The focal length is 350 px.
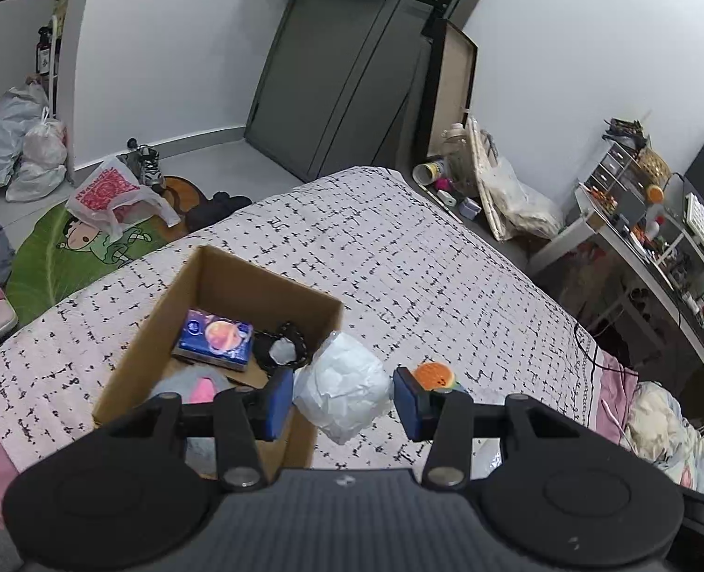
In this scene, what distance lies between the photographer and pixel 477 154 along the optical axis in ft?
2.853

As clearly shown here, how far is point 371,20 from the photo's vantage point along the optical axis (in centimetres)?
105.7

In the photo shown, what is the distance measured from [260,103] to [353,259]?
1369 mm

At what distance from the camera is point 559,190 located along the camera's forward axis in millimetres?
1004

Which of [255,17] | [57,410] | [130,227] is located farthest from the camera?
[255,17]

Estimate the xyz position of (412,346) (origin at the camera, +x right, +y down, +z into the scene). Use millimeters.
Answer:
(81, 80, 454)

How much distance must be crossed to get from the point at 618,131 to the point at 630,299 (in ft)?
1.736

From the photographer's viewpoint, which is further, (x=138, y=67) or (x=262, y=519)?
(x=138, y=67)

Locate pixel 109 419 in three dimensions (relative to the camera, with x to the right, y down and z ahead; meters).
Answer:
(-0.174, 0.095, 0.191)

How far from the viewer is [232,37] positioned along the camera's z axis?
1100mm

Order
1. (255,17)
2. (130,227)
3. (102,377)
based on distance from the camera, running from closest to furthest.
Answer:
(102,377) → (130,227) → (255,17)

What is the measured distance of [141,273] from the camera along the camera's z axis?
0.357 metres

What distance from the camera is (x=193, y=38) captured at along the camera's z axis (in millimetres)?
966

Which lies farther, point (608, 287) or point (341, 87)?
point (341, 87)

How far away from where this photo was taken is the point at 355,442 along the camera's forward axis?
33.9 centimetres

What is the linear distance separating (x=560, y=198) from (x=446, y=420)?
1.205 meters

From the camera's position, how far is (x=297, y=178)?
5.133 ft

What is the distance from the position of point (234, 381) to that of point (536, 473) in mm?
317

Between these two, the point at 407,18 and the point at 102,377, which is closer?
the point at 102,377

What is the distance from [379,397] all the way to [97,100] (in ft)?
4.322

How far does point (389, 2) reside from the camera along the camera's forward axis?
0.984 m

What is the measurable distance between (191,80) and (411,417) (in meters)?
1.490

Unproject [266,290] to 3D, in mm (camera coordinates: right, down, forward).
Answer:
(-84, 4, 337)
